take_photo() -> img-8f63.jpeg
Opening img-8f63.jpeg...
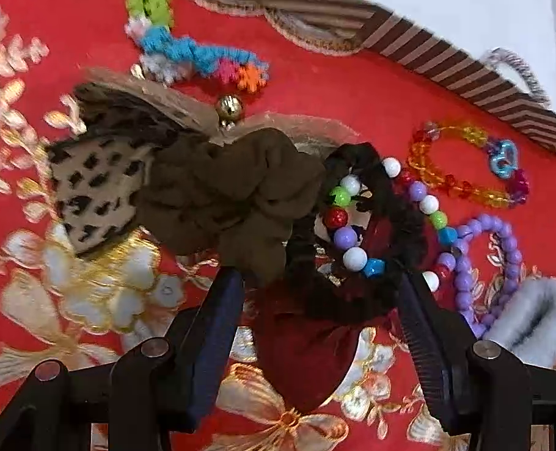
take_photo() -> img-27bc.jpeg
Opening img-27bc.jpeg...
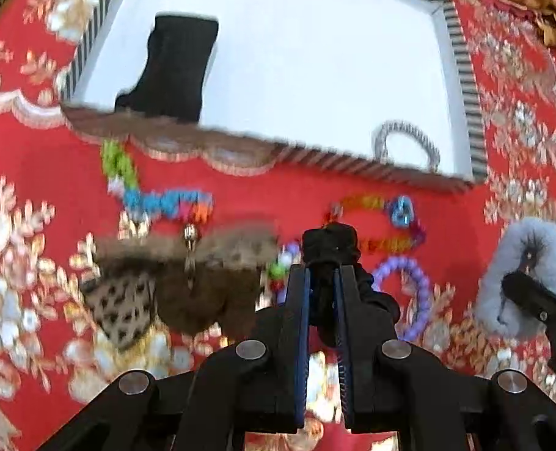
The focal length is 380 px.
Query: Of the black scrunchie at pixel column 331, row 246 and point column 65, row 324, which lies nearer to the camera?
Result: the black scrunchie at pixel column 331, row 246
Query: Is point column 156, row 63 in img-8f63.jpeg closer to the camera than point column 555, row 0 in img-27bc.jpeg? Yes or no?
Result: yes
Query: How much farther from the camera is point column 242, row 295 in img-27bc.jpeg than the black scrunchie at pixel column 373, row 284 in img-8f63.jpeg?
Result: 5.4 cm
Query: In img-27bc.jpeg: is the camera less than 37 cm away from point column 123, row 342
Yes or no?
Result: yes
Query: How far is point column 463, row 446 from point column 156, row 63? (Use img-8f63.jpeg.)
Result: 26.1 cm
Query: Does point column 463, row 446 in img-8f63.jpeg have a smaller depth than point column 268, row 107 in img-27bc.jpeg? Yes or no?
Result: yes
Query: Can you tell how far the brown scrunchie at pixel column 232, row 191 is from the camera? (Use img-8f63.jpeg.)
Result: 11.5 cm
